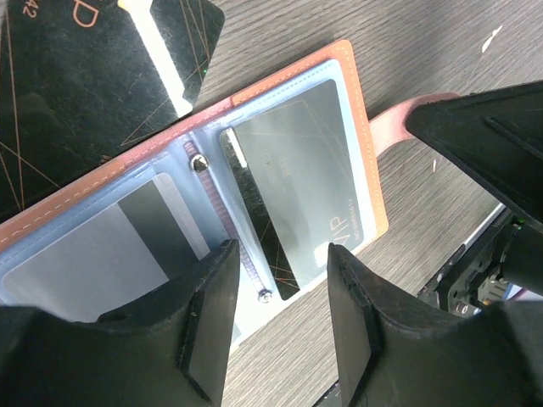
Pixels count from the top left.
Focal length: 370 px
The surface at (508,173): less than 30 centimetres from camera? Reply YES or NO.
YES

Work out how far the card holder located at (182,182) is from the camera's viewpoint. [cm]
About 13.1 centimetres

How far away from the viewer does the loose credit card located at (81,93) sit? [cm]
About 10.7 centimetres

What's the distance from my viewpoint to the surface at (188,28)? [cm]
About 11.9 centimetres

